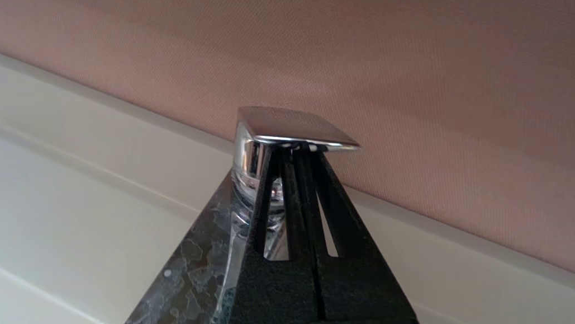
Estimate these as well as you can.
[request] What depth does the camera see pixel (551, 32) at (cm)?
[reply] 15.8 centimetres
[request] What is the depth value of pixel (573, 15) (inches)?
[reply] 6.0 inches
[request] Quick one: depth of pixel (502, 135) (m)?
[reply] 0.191 metres
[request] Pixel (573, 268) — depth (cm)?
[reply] 22.3 centimetres
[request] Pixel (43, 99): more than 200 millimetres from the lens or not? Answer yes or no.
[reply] yes
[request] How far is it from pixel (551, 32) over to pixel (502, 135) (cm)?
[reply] 5.3 centimetres
